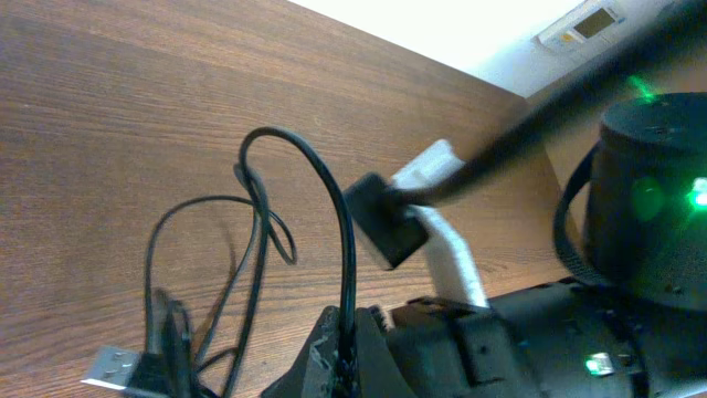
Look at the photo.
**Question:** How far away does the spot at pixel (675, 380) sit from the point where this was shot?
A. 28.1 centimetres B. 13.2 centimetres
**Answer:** B. 13.2 centimetres

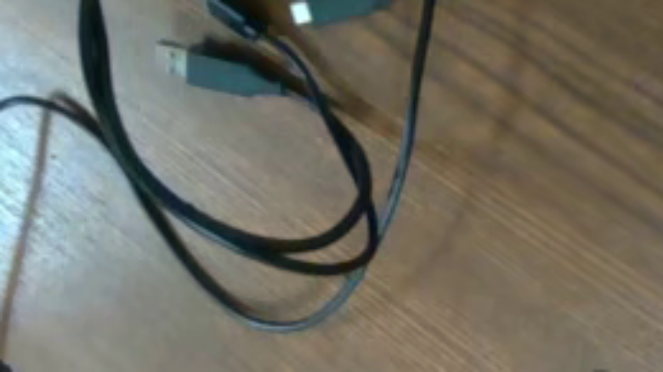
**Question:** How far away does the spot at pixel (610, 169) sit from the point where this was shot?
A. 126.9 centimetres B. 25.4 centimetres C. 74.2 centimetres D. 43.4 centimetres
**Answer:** B. 25.4 centimetres

